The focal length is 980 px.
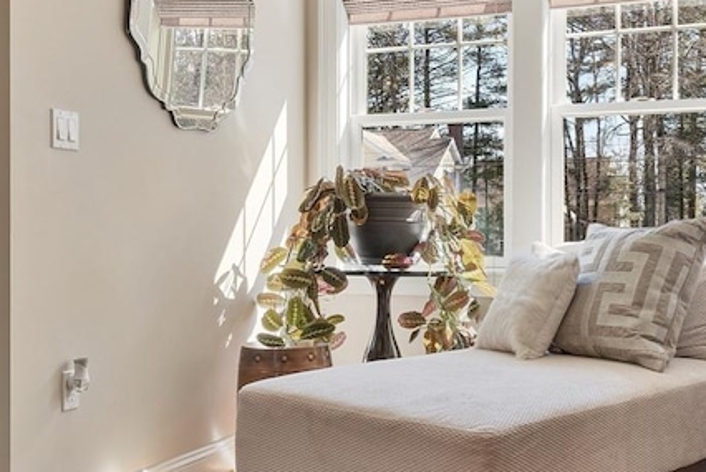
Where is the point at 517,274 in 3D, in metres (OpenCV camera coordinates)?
(0.54, 0.12, 3.16)

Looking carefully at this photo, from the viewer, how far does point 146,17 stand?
3102 mm

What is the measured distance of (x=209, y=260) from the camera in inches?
138

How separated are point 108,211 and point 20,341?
20.3 inches

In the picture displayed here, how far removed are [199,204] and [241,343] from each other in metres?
0.61

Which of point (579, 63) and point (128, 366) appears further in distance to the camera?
point (579, 63)

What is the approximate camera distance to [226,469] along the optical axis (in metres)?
3.60

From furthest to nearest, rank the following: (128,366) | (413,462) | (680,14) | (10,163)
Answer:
(680,14) > (128,366) > (10,163) > (413,462)

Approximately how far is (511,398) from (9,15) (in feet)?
5.30

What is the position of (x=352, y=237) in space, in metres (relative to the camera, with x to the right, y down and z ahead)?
(0.00, 0.01, 3.68)

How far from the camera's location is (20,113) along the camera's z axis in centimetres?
260

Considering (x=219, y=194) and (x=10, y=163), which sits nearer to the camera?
(x=10, y=163)

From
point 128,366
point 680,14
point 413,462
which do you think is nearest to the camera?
point 413,462

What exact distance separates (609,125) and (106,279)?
6.58 ft

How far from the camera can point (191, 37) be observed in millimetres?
3363

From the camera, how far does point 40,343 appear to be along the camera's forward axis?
268cm

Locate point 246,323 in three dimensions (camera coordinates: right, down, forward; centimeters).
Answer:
(-41, 34, 375)

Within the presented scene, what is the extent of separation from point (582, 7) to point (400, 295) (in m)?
1.35

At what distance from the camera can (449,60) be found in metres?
4.07

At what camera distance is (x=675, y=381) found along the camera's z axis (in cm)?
257

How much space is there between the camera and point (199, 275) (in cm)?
344

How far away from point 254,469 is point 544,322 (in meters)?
0.98

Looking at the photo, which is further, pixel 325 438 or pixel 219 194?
pixel 219 194
